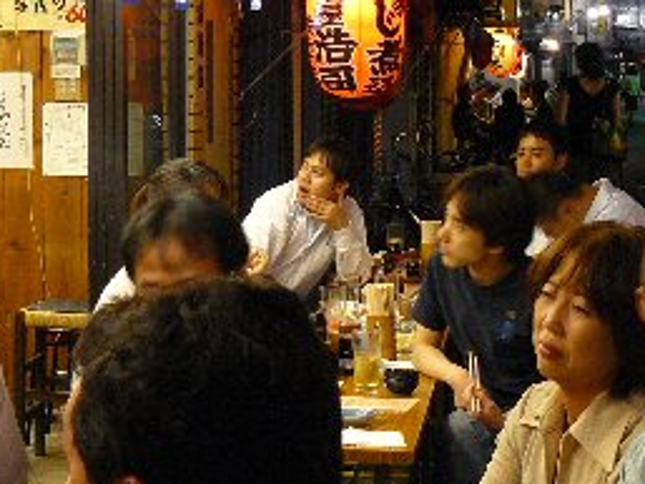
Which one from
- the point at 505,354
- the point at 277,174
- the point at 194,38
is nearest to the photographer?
the point at 505,354

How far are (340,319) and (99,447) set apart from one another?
699cm

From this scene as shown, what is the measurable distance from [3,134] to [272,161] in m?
7.85

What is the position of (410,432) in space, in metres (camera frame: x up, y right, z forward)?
(-0.90, 0.41, 7.23)

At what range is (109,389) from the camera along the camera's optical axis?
2.06 meters

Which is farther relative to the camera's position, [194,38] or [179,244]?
[194,38]

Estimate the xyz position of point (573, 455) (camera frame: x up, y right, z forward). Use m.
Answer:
(-0.73, 0.86, 5.29)

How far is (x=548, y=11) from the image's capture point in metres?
72.6

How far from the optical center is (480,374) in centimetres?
845

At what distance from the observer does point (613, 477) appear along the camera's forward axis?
199 inches

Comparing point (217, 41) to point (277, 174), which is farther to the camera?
point (277, 174)

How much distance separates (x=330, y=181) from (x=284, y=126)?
991cm

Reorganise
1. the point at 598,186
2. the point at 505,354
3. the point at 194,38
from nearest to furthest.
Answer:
the point at 505,354 < the point at 598,186 < the point at 194,38

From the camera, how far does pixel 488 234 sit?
8.30 meters

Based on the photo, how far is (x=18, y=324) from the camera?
37.7ft

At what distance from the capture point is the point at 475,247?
8.33m

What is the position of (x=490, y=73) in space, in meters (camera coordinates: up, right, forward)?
(4.58, 4.55, 42.57)

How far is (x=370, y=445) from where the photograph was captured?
6.88 metres

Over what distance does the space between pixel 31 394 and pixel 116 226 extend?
4.95 feet

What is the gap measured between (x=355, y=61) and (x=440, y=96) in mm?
22289

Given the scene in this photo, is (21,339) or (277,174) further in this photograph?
(277,174)

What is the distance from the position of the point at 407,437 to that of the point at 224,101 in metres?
10.2

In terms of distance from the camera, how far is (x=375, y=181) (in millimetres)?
24701
